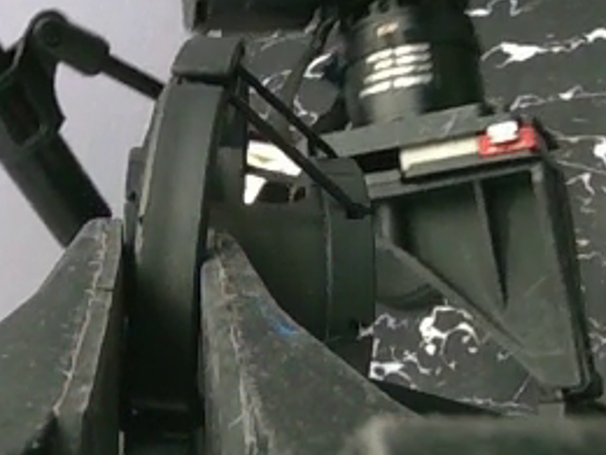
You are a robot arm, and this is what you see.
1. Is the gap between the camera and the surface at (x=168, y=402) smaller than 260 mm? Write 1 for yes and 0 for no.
1
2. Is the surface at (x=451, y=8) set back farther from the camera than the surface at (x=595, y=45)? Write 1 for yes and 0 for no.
0
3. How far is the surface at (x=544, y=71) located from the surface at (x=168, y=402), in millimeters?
around 526 mm
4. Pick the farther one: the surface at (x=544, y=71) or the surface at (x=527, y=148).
the surface at (x=544, y=71)
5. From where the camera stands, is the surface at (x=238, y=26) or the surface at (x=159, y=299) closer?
the surface at (x=159, y=299)
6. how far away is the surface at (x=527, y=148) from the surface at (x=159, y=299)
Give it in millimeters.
around 242 mm
